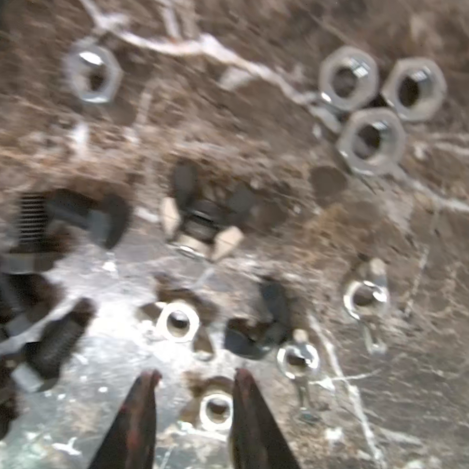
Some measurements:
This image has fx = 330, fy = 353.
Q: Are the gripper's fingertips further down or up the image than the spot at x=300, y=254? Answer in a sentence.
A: In the image, the gripper's fingertips appear further down.
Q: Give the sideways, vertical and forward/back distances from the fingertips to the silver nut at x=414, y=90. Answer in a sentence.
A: The arm brings its fingertips to the silver nut at x=414, y=90 by translating the gripper 3.5 inches right, 2.7 inches up and 2.9 inches forward.
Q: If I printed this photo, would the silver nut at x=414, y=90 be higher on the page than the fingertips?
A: Yes.
